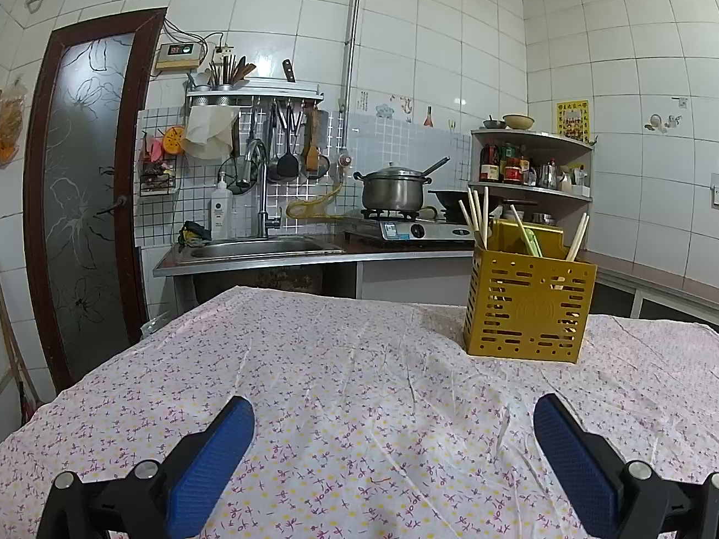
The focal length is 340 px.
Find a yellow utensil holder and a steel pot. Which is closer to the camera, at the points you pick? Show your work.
Yellow utensil holder: pixel (528, 304), depth ≈ 38.6 cm
Steel pot: pixel (393, 188), depth ≈ 124.3 cm
Depths: 38.6 < 124.3
Answer: yellow utensil holder
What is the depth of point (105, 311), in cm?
115.0
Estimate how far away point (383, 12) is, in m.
1.33
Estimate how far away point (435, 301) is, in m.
1.33
